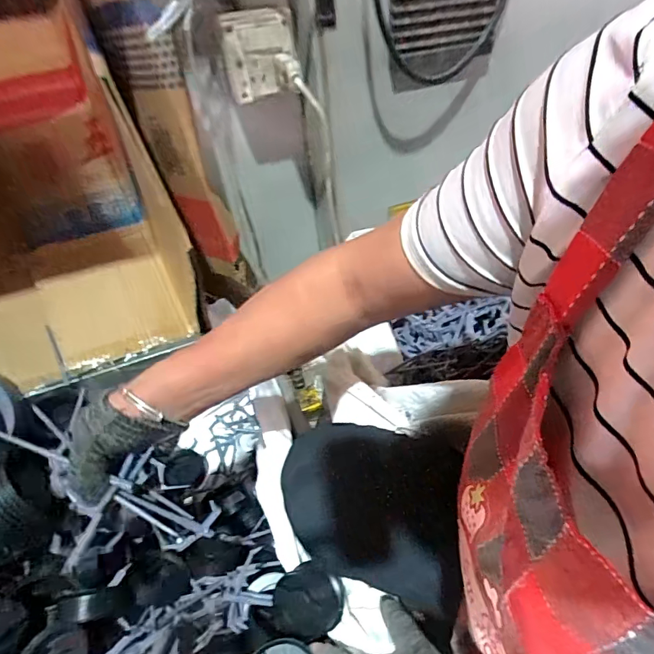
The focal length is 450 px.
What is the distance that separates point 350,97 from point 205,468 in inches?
24.44

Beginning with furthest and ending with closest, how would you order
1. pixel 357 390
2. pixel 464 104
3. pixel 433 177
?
pixel 433 177, pixel 464 104, pixel 357 390

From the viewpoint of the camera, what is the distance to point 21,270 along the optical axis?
2.910 ft

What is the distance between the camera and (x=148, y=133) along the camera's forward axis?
0.66 m

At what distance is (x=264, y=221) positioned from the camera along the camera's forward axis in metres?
0.78

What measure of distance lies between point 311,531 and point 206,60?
0.55 metres

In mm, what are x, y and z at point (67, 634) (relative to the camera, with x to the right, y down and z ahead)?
(-279, 337, 471)

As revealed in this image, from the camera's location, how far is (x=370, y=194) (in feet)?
2.47

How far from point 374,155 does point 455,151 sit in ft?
0.44

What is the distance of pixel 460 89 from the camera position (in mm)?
656

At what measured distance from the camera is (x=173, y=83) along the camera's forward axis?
56.6cm

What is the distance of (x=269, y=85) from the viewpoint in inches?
24.04

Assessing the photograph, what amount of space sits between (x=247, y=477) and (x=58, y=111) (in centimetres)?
73.5

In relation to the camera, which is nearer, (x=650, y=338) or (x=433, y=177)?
(x=650, y=338)

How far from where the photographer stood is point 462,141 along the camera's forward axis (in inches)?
28.54

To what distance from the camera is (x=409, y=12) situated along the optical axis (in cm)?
57.8

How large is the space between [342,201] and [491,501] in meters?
0.60

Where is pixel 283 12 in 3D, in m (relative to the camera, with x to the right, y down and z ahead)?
(-0.043, -0.357, 0.590)

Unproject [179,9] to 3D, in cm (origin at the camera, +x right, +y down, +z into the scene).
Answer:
(-14.4, -31.4, 52.8)

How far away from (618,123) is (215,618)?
0.59 metres

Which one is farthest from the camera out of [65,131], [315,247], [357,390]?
[65,131]

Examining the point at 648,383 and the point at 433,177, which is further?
the point at 433,177

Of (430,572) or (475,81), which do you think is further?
(475,81)
